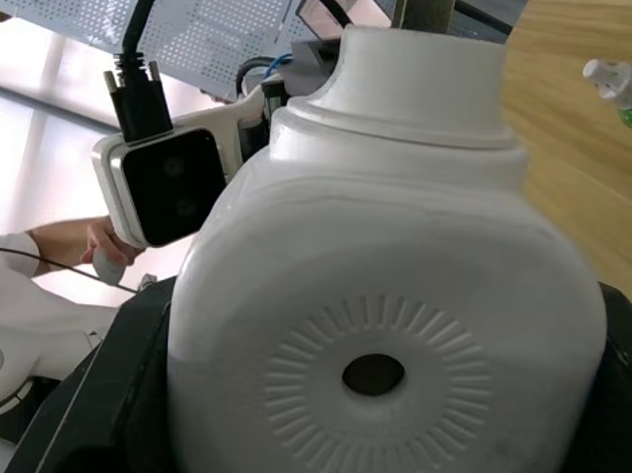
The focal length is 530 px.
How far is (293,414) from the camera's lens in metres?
0.071

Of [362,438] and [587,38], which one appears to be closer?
[362,438]

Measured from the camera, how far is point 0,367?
0.291m

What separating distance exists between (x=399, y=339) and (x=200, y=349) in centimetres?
2.5

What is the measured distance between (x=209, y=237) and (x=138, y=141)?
0.146 meters

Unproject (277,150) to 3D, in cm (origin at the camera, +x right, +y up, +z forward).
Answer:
(-0.6, 1.2, 7.5)

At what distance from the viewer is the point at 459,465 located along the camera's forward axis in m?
0.074

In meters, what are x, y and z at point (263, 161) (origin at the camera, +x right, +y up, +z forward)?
(-0.008, 0.011, 0.077)

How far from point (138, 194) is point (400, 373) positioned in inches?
5.87

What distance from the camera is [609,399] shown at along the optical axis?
0.068 metres

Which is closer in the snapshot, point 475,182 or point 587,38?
point 475,182

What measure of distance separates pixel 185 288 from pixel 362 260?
0.88 inches

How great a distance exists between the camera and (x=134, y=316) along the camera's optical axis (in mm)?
78

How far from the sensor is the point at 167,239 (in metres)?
0.203

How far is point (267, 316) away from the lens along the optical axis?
0.213 feet

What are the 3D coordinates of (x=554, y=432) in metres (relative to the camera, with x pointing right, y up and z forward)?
(0.032, -0.027, 0.071)

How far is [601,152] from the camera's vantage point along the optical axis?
0.398 meters

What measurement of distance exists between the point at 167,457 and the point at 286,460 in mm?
17

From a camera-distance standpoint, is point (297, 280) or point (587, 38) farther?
point (587, 38)

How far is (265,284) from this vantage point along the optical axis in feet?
0.208
